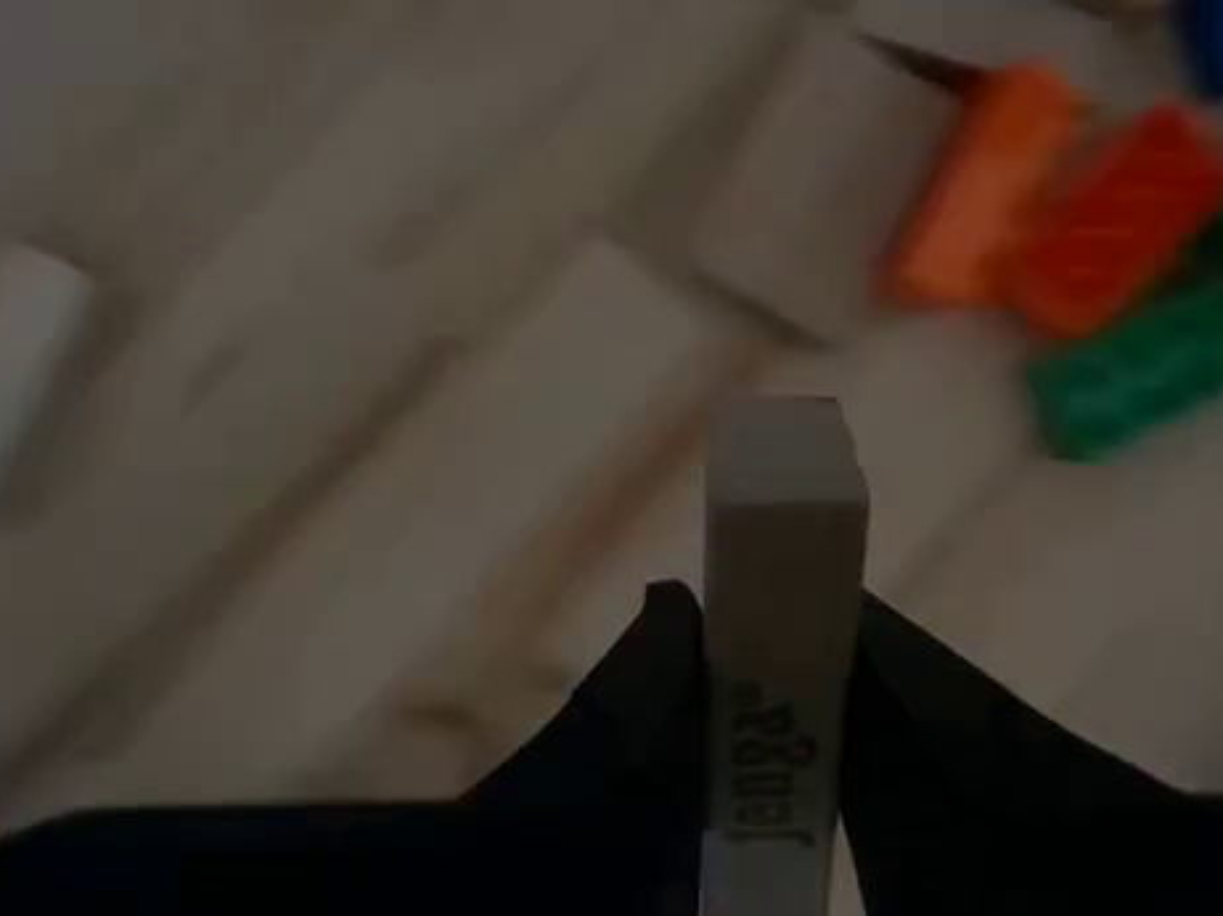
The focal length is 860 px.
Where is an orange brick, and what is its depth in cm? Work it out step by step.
Location: (1121, 223)
Edge pixels: (1026, 317), (1208, 135)
Apparent size = sqrt((1208 - 1026)**2 + (317 - 135)**2) = 257 px
True size ~ 7.0 cm
Distance = focal length * true size / apparent size = 860 * 7.0 / 257 = 23.4 cm
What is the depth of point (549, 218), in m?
0.241
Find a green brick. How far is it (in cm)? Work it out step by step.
Location: (1115, 385)
Edge pixels: (1125, 325), (1172, 420)
Apparent size = sqrt((1172 - 1125)**2 + (420 - 325)**2) = 106 px
True size ~ 3.1 cm
Distance = focal length * true size / apparent size = 860 * 3.1 / 106 = 25.2 cm
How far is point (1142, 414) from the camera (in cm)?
24.4
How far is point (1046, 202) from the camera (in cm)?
23.6
